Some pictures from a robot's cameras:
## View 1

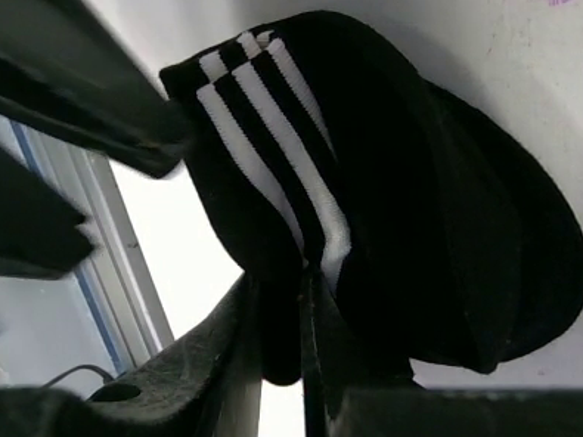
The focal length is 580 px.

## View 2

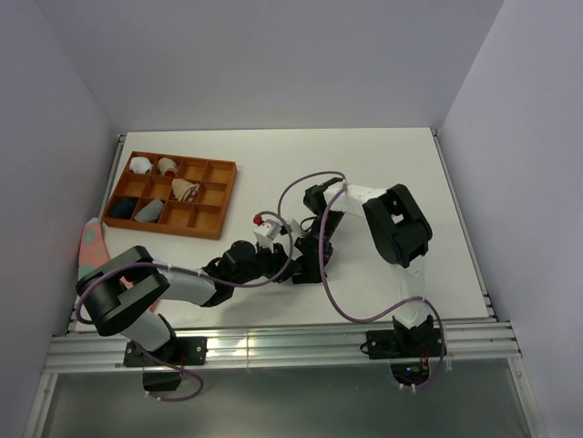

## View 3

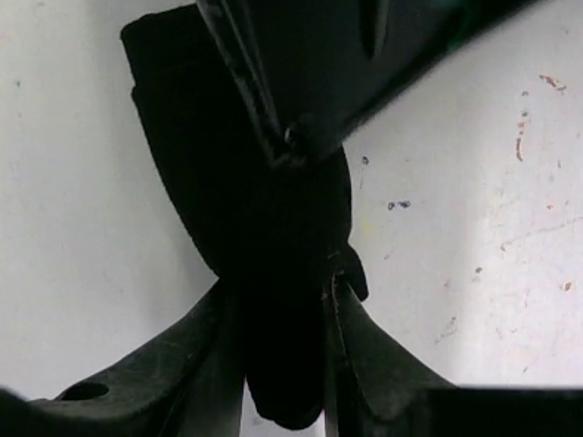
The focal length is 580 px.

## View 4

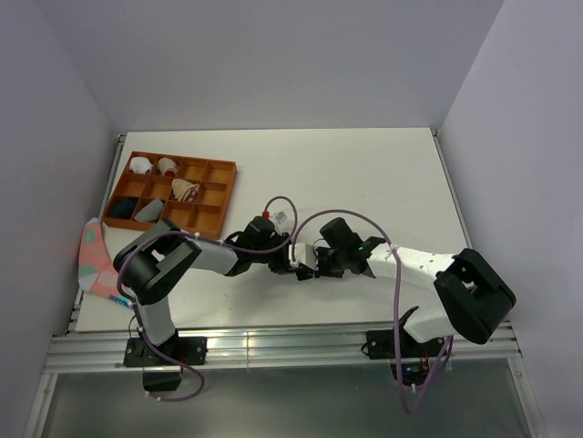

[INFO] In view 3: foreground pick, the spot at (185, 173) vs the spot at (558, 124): the spot at (185, 173)
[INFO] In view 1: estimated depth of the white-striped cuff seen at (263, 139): 12.7cm
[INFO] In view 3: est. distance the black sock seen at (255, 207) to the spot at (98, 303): 5.7cm
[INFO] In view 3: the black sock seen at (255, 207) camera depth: 11.9cm
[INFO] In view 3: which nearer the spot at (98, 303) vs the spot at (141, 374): the spot at (141, 374)
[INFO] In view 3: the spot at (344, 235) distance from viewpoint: 13.1cm
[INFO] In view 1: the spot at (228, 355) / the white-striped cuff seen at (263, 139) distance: 5.3cm
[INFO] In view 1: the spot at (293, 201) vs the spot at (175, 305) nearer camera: the spot at (293, 201)
